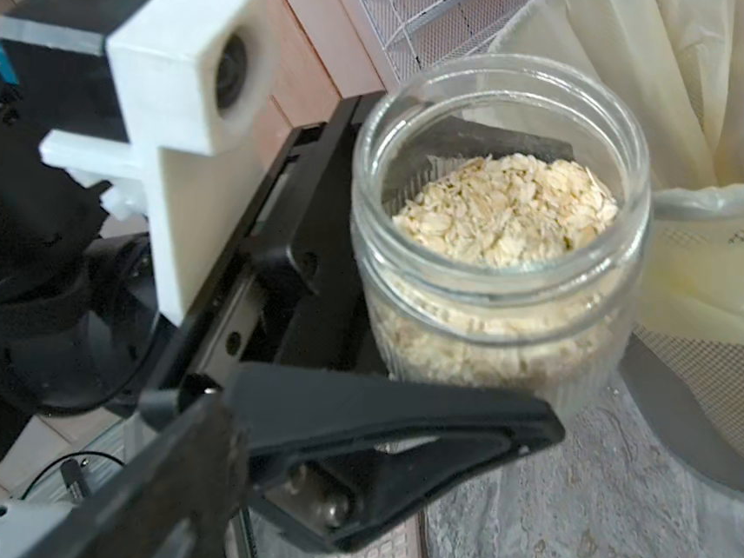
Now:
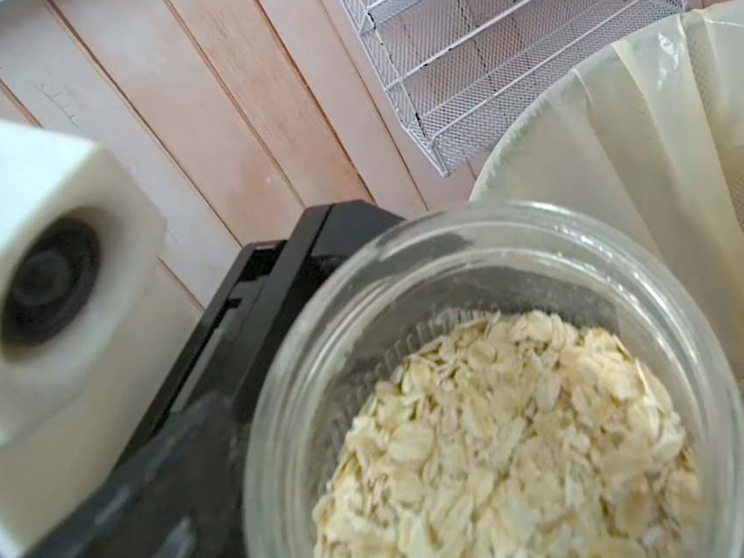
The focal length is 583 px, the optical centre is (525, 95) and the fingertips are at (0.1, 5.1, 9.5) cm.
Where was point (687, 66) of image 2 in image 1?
out of view
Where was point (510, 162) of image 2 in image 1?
[507, 50]
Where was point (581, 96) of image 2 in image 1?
[561, 3]
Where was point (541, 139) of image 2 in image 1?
[531, 35]
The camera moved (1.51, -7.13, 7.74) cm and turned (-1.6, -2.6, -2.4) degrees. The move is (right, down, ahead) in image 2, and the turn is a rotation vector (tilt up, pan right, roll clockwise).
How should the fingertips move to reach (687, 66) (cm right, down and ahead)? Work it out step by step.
Match in image 1: out of view, so can't triangulate
Depth by eye ≈ 33.4 cm
Right of the camera ≈ 9.3 cm
Down from the camera ≈ -1.5 cm
From the fingertips = (right, down, depth) - fingertips = (9.3, -1.5, 33.4) - (0.1, 5.1, 9.5) = (9.2, -6.6, 23.9) cm
Between the fingers? no
